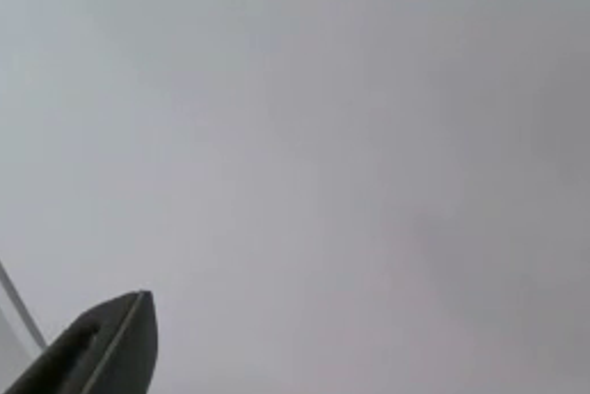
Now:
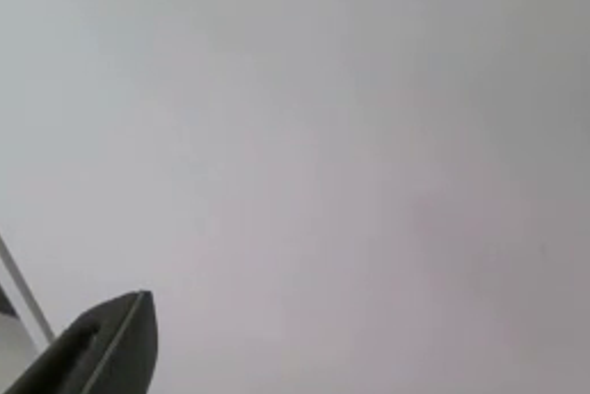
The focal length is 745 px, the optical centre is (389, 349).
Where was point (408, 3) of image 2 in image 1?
out of view
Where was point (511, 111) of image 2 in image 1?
out of view
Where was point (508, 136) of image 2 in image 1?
out of view
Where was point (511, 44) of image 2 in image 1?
out of view
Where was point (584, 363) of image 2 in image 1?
out of view
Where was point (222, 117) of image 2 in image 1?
out of view
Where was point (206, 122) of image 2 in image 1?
out of view
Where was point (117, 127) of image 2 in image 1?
out of view
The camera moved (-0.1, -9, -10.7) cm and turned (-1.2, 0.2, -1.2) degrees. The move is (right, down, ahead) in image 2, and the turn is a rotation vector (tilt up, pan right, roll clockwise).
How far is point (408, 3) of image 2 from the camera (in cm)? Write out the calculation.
Match in image 1: out of view, so can't triangulate
Depth by eye ≈ 20.0 cm
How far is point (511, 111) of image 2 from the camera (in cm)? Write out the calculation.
Match in image 1: out of view, so can't triangulate
Depth by eye ≈ 21.8 cm
